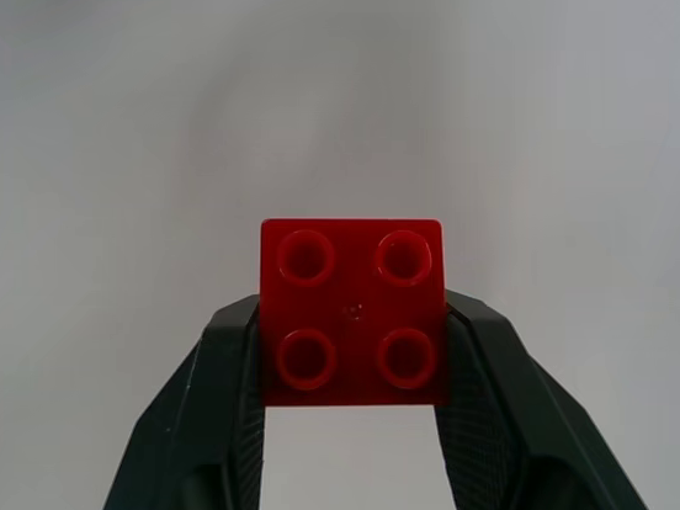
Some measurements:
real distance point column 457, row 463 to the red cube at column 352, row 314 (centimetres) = 2.9
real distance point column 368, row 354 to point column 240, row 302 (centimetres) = 2.4
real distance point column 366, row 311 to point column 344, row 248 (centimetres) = 1.1
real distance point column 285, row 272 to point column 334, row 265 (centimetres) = 0.8
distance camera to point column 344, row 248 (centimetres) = 8.4
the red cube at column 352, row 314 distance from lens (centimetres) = 8.2
